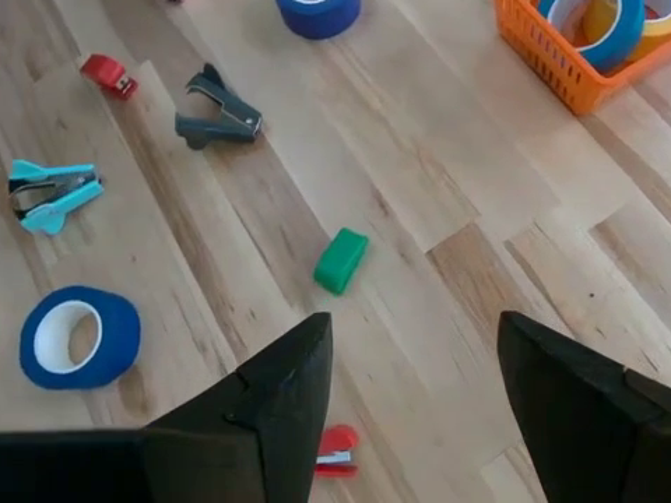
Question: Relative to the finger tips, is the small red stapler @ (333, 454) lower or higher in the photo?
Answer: Lower.

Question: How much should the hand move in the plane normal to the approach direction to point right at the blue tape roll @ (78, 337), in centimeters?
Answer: Left: 20.7 cm, then down: 9.9 cm.

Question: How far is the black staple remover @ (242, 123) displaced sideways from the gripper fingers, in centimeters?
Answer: Left: 10.4 cm.

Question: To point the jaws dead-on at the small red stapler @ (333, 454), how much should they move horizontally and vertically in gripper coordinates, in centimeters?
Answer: Left: 3.6 cm, then down: 13.6 cm.

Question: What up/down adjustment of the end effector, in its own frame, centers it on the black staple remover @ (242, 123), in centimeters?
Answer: Up: 3.0 cm.

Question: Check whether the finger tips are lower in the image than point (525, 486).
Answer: No.

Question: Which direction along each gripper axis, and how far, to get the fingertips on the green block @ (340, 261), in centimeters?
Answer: Left: 3.4 cm, then down: 4.4 cm, then forward: 15.4 cm.

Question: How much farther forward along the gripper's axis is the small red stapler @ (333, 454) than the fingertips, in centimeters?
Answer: 9.7 cm.

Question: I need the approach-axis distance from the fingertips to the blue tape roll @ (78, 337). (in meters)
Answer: 0.158 m.

